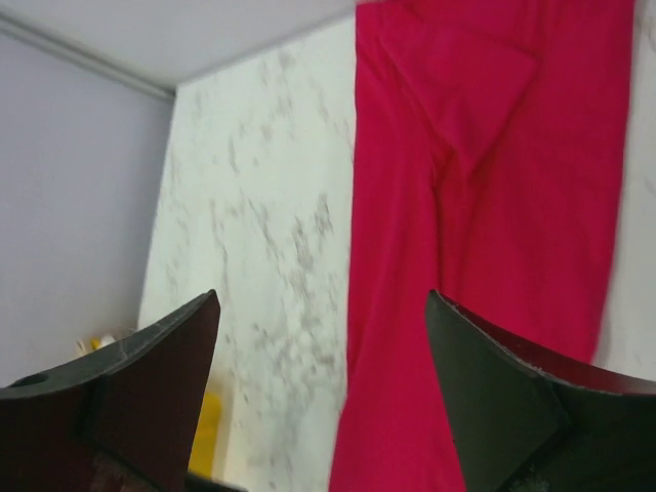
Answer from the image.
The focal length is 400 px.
Q: What is the distance between the camera and the surface at x=463, y=181? Use m. Answer in JSON.
A: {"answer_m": 0.353}
Q: distance from camera to the surface at x=16, y=37? Use m. Answer in JSON.
A: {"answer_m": 0.626}
Q: Would you say the surface at x=605, y=235 sits under 0.68 m away from the camera? Answer in JSON.
A: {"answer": true}
Q: Which is farther from the spot the photo was taken from, the surface at x=200, y=345 or the surface at x=393, y=82? Answer in JSON.
A: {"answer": "surface at x=393, y=82"}
Q: Estimate how far from the lens the surface at x=46, y=113 is. Use m. Answer in JSON.
A: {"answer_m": 0.664}
Q: Is the camera more than 0.58 m away from the surface at x=330, y=423? Answer in JSON.
A: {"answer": false}
Q: How far is the surface at x=393, y=82 located from the surface at x=16, y=37? Use m. Answer in JSON.
A: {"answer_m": 0.616}
